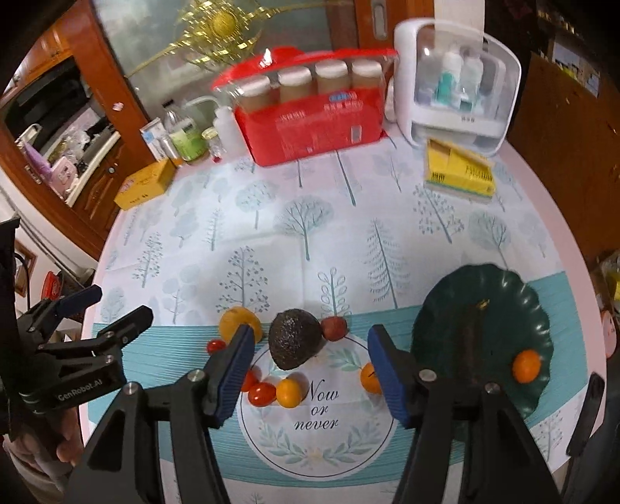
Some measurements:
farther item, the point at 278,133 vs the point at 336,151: the point at 336,151
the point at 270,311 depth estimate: 31.0 centimeters
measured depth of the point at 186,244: 39.3 centimeters
